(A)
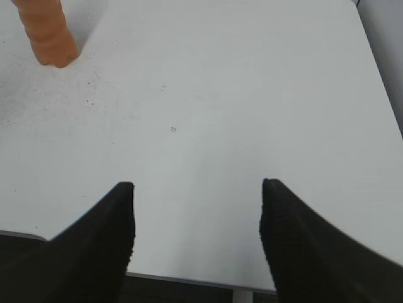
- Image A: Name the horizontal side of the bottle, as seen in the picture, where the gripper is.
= right
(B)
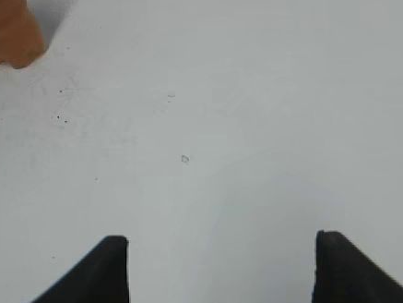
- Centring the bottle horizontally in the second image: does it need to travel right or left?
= right
